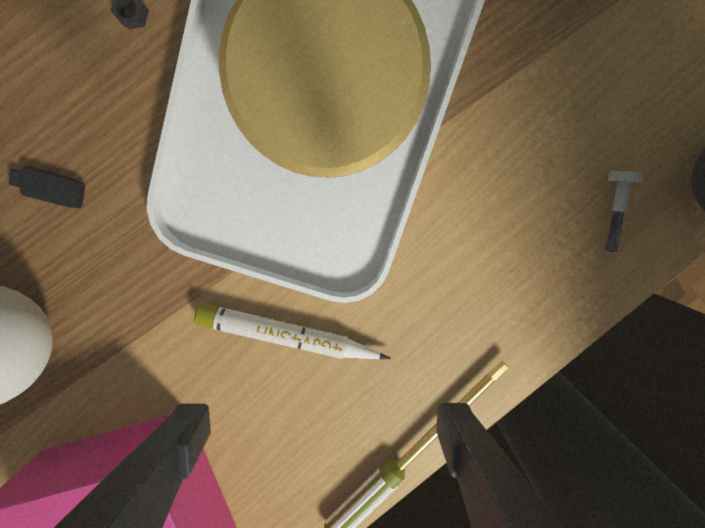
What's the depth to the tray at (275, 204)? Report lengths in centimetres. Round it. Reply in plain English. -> That's 21 cm.
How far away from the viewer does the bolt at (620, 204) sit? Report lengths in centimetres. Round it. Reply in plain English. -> The camera is 21 cm from the bolt at (620, 204).
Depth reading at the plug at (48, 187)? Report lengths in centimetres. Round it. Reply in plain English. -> Approximately 21 cm.
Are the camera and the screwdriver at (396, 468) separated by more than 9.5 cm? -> yep
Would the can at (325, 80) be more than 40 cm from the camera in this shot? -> nope
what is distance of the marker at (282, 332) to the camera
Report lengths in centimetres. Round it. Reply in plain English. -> That's 22 cm.
